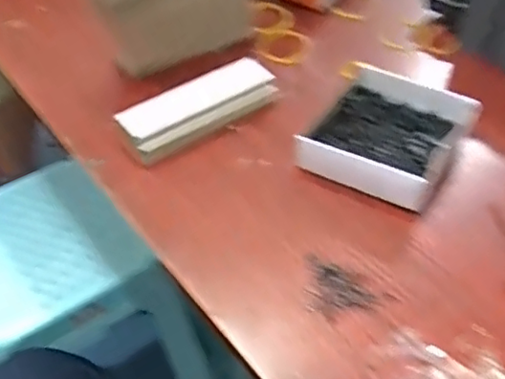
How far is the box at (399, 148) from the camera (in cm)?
45.9
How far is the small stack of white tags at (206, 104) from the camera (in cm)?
48.2
